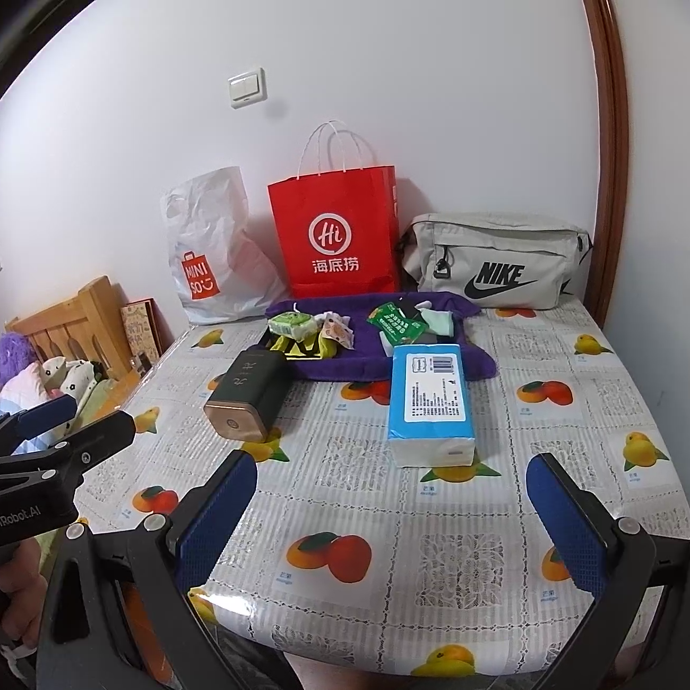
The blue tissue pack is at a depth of 32.5 centimeters.
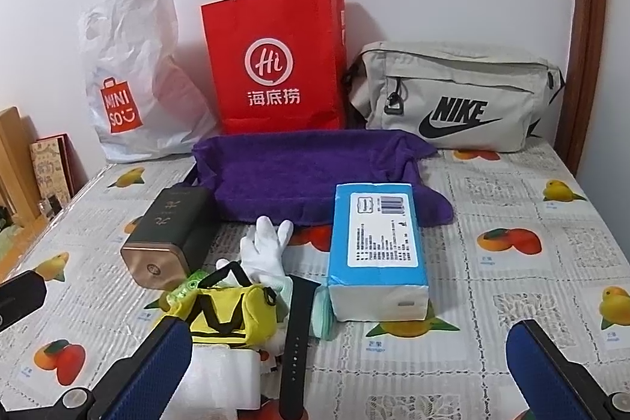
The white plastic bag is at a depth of 55.3 centimeters.
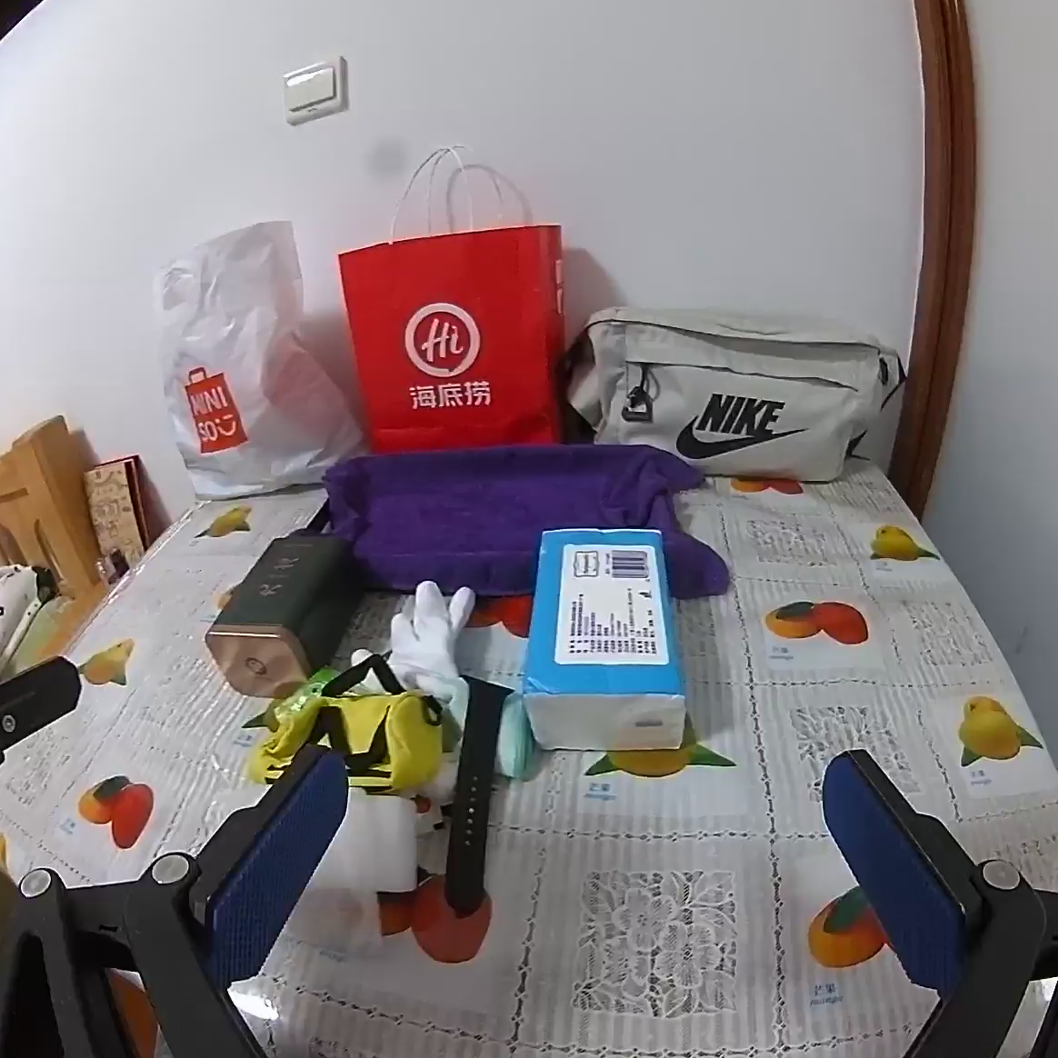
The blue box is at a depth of 31.2 centimeters.
